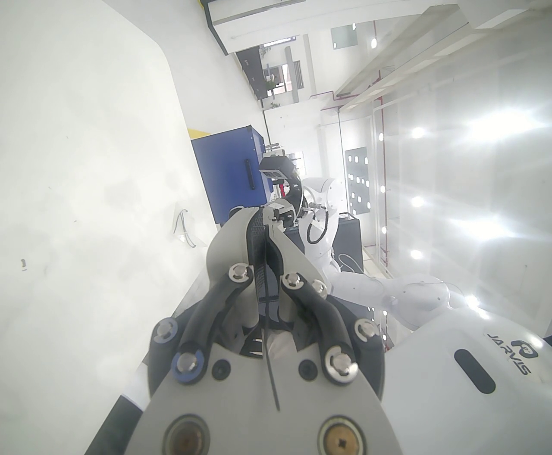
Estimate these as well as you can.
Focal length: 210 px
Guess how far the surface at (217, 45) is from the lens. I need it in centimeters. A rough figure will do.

378cm.

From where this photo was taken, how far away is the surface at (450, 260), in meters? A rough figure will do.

4.03m.

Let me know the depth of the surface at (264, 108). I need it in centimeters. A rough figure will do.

643cm.

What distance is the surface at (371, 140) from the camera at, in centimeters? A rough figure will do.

619cm.

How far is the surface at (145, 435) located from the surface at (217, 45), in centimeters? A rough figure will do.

522cm.

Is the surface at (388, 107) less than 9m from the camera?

Yes.

